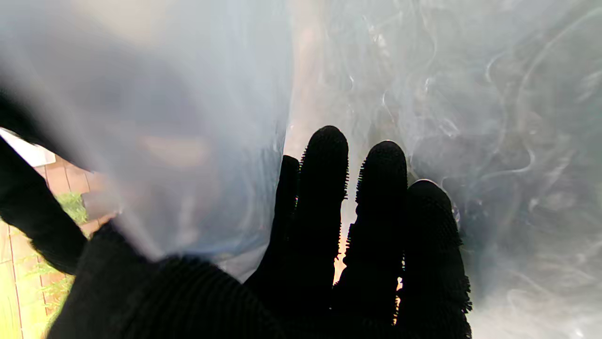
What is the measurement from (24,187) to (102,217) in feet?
1.287

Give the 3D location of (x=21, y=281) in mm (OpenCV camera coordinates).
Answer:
(-388, 147, 357)

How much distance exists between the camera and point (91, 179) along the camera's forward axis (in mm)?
472

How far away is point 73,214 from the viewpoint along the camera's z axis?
16.95 inches

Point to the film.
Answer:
(198,141)

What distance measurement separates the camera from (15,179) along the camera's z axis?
0.116m

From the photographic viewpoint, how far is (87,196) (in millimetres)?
453

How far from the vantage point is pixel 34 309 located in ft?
1.133

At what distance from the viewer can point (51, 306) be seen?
0.354 m

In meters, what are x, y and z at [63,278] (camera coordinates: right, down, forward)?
(-0.342, 0.148, 0.376)

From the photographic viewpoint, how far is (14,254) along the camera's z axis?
37.1 centimetres

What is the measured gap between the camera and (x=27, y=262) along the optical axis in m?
0.371
